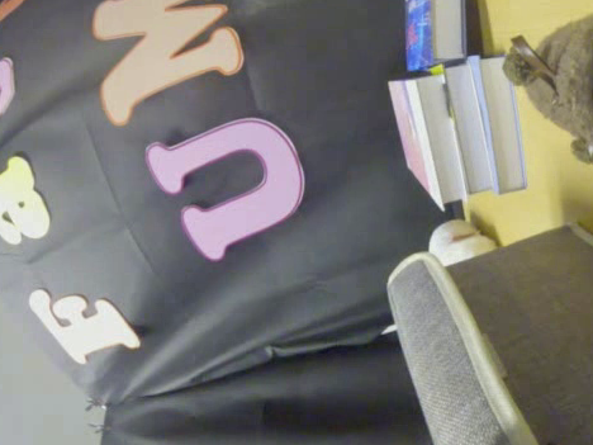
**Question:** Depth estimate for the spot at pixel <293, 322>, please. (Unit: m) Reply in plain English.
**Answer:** Estimated at 1.116m.

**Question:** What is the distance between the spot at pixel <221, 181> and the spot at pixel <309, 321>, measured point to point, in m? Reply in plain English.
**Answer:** It's about 0.481m.

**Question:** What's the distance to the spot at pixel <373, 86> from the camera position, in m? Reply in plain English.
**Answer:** 0.835m.

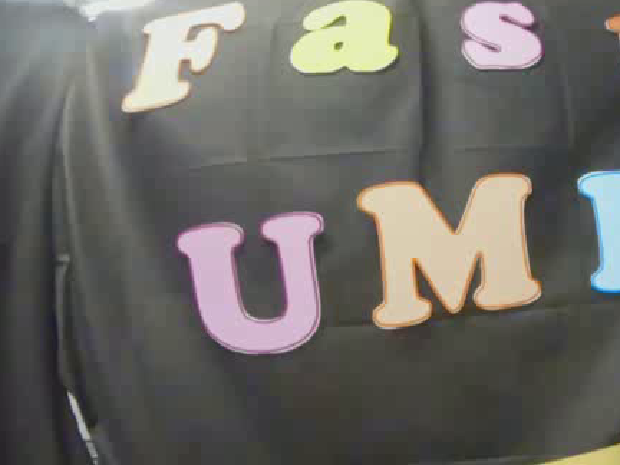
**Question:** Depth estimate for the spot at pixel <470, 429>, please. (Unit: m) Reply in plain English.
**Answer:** Estimated at 0.895m.

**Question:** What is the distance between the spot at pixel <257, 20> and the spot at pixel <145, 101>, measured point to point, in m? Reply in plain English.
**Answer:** It's about 0.357m.

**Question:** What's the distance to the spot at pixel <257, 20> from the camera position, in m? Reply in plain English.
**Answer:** 1.134m.

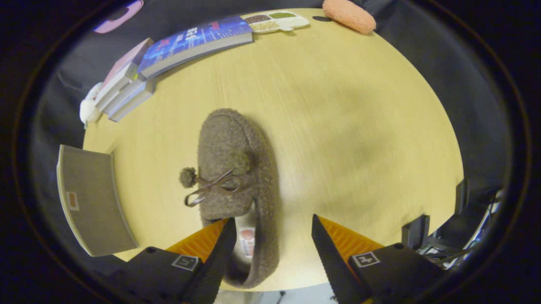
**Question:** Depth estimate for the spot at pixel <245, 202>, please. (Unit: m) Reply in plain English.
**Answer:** Estimated at 0.132m.

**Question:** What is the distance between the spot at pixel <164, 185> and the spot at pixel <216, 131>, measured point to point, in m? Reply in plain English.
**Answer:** It's about 0.161m.

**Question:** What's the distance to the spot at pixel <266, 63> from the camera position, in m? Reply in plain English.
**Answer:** 0.265m.

